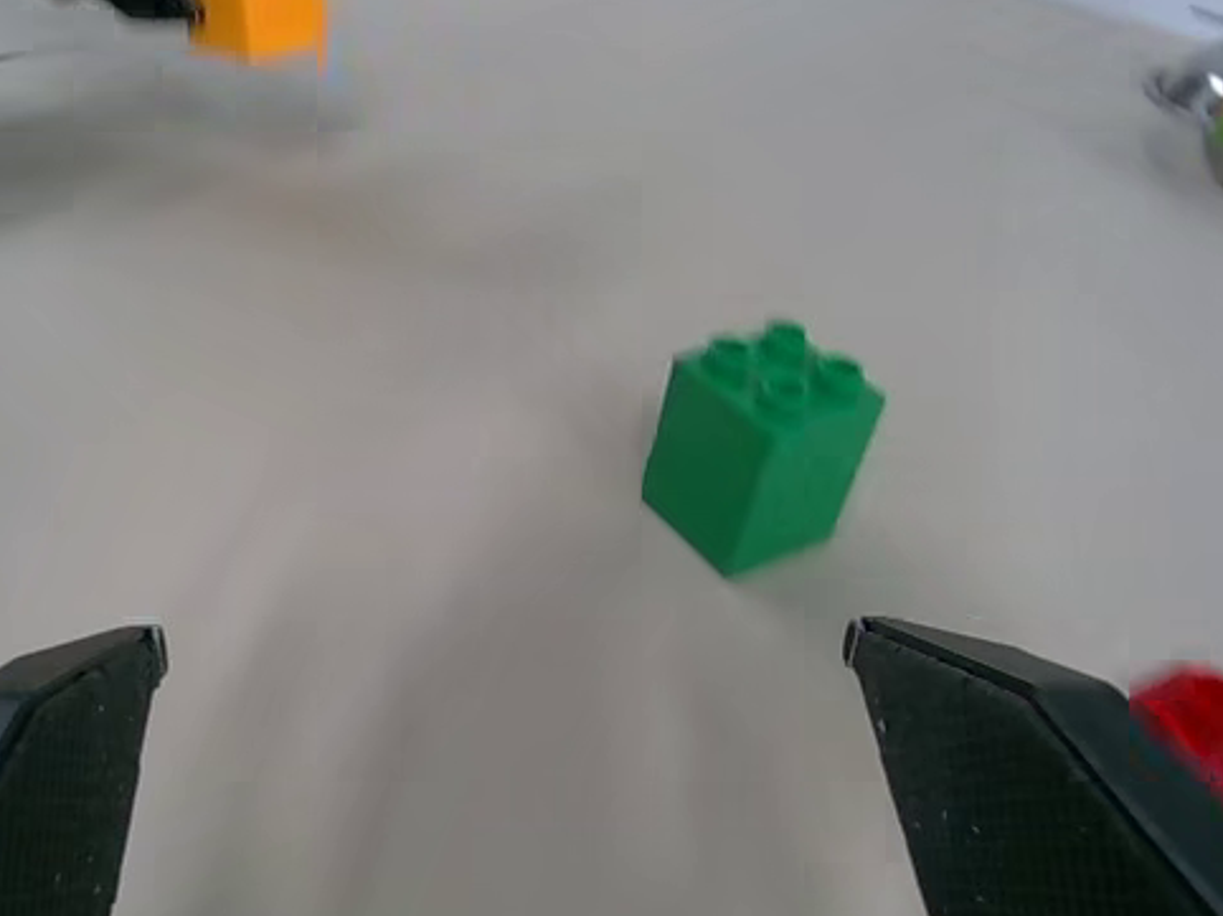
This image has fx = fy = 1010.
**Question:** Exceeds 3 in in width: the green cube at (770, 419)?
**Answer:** no

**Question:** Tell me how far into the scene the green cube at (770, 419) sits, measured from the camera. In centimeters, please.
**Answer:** About 19.4 cm.

